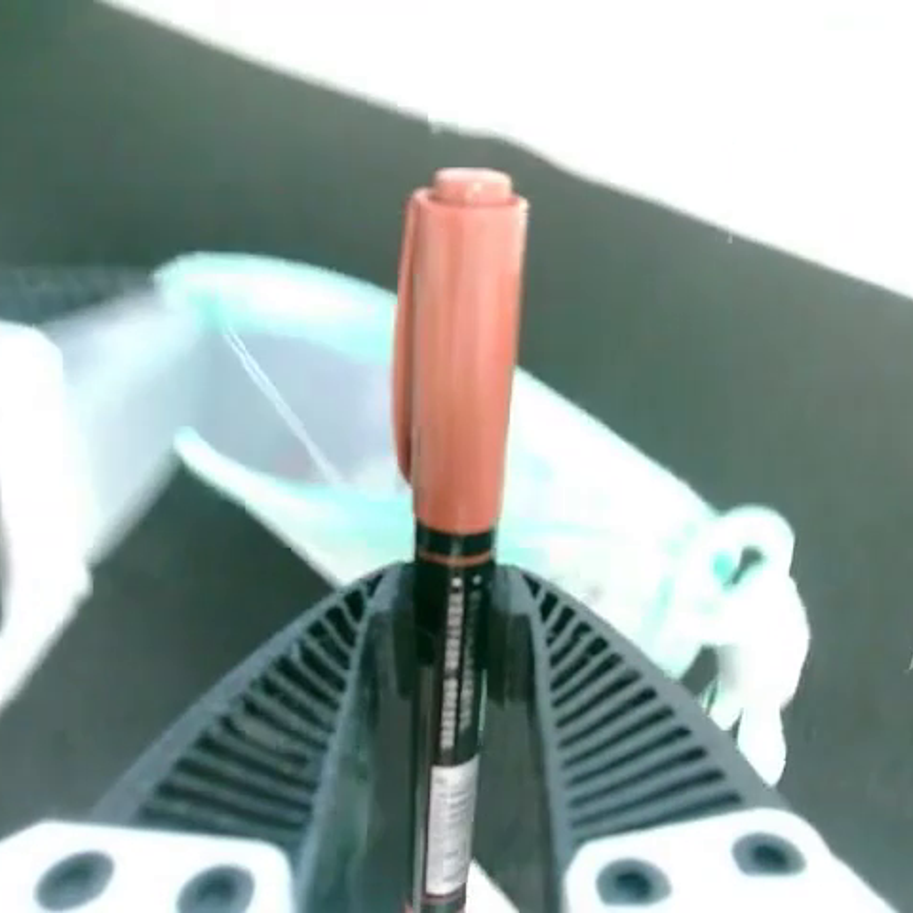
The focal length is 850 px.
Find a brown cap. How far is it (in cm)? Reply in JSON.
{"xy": [465, 223], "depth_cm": 10.5}
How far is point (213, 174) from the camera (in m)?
0.477
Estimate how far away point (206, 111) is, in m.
0.501
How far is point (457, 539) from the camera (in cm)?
12.6
